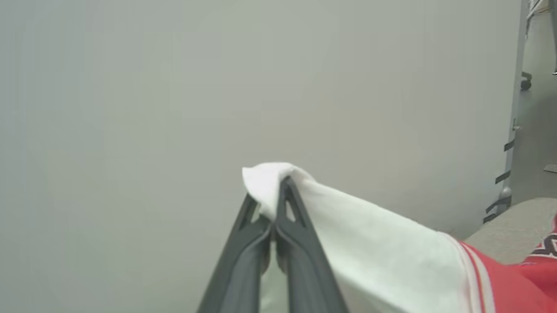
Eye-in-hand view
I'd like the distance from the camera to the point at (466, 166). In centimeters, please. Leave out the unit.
70.2
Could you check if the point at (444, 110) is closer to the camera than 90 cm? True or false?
True
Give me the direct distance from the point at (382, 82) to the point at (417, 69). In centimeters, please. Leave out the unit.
7.8
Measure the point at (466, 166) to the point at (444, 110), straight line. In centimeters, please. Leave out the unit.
17.6
